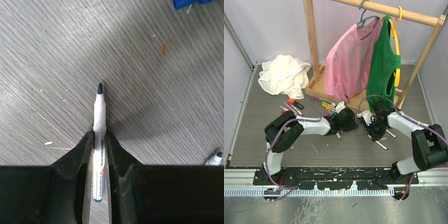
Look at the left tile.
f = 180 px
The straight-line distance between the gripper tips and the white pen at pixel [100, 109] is 1 in.
